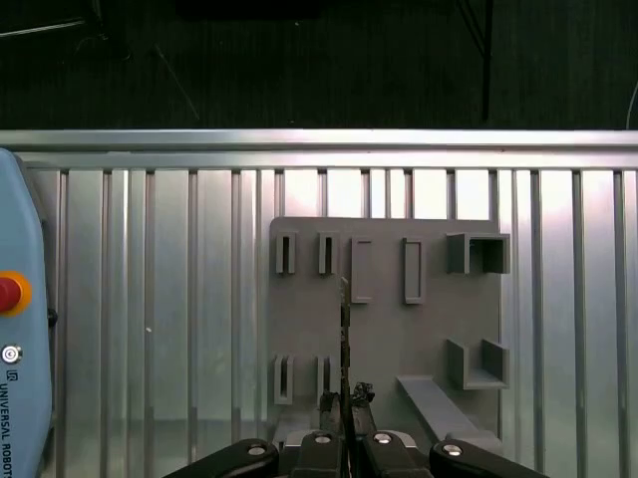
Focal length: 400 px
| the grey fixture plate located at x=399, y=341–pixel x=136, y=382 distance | 240 millimeters |
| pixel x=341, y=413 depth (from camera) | 149 millimeters |
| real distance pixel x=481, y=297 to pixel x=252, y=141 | 249 millimeters |
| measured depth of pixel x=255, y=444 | 110 millimeters |
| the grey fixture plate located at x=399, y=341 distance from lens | 351 millimeters |
